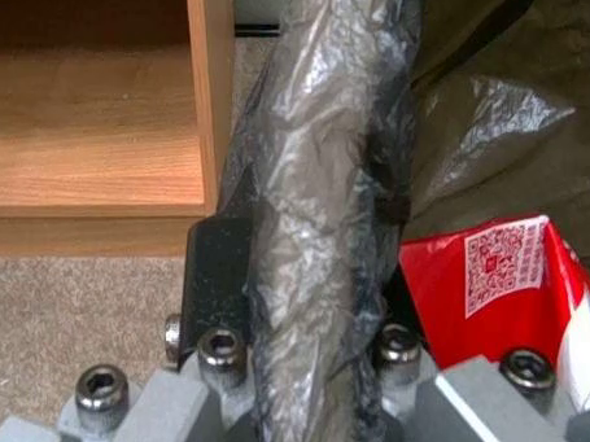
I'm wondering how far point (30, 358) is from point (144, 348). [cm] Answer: 9.2 cm.
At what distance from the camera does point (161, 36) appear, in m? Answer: 0.620 m.
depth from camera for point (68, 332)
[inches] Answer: 20.1 in.
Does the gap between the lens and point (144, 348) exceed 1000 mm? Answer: Nope.
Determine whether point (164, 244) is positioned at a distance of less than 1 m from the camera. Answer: Yep.
